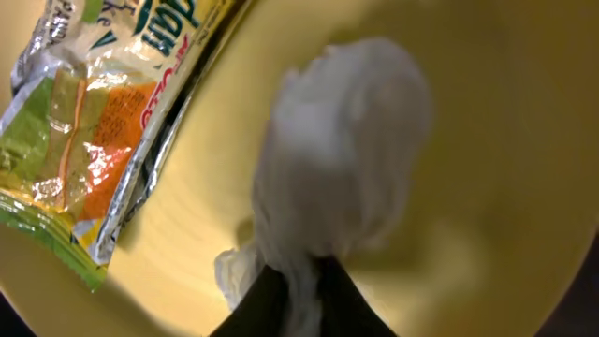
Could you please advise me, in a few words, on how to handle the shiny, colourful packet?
Pinch it gently by one edge.
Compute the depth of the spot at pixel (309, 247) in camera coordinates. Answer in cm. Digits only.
8.7
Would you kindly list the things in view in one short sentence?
I can see a crumpled white tissue, a colourful shiny food wrapper, a yellowish rounded surface and dark gripper tips.
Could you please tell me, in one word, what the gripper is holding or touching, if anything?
Tissue
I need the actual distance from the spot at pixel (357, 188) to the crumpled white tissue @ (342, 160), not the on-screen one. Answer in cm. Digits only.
1.0
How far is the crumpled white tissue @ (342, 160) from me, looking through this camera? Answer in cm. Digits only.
8.5
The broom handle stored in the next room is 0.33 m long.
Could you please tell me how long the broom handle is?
The broom handle is 0.33 m long.
